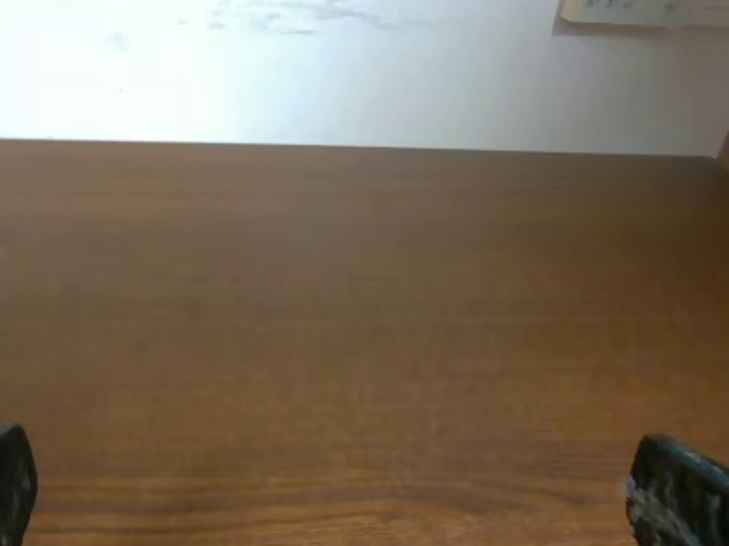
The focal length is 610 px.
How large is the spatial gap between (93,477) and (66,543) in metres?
0.033

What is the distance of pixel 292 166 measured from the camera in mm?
585

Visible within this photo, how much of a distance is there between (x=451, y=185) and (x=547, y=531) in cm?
36.1

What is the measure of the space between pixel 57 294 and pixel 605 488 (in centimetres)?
33.9

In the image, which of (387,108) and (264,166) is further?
(387,108)

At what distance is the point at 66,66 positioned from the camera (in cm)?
53.7

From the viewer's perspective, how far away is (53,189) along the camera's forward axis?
49.9 centimetres

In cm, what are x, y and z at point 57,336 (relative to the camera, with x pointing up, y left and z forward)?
(-3.7, 18.2, 35.5)

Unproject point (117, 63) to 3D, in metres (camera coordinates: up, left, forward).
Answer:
(0.193, 0.227, 0.543)

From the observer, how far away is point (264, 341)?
14.71 inches

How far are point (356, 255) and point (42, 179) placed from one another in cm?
28.3

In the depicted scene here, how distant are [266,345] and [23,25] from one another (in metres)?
0.380

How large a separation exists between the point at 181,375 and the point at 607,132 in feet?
1.791

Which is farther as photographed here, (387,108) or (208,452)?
(387,108)

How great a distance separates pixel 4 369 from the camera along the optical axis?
0.328 metres

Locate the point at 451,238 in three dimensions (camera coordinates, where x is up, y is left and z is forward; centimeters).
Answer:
(2.9, -7.0, 50.4)

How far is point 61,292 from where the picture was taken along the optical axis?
38.8 centimetres

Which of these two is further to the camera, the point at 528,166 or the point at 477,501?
the point at 528,166

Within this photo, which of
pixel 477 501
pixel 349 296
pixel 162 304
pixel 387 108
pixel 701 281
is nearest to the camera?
pixel 477 501

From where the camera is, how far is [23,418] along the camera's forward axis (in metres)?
0.304

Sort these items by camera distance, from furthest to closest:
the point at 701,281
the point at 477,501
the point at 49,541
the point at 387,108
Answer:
the point at 387,108
the point at 701,281
the point at 477,501
the point at 49,541

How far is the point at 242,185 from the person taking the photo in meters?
0.540

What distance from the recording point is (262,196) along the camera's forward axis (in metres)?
0.527
